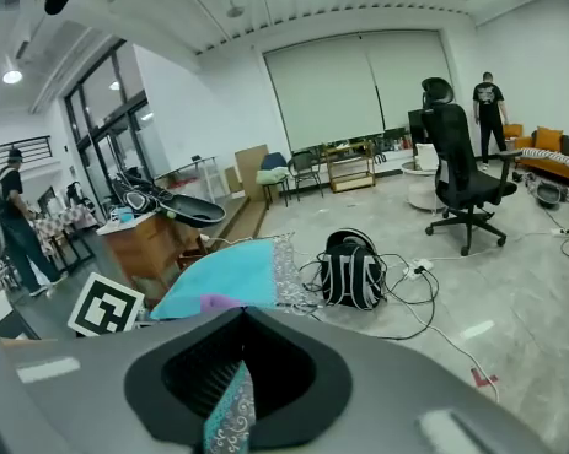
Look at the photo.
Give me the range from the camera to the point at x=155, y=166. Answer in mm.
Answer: 3463
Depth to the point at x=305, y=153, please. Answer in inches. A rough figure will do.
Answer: 119
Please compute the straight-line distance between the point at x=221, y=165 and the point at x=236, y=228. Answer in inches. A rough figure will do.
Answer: 65
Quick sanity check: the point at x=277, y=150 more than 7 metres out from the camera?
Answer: no
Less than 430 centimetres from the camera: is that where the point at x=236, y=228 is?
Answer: yes
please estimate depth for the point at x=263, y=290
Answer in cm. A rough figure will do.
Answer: 41
